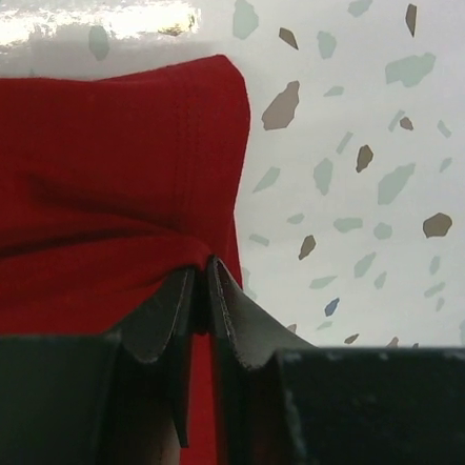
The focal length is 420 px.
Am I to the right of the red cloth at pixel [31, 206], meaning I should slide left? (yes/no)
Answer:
Yes
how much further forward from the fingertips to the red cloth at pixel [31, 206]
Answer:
1.6 centimeters ahead.
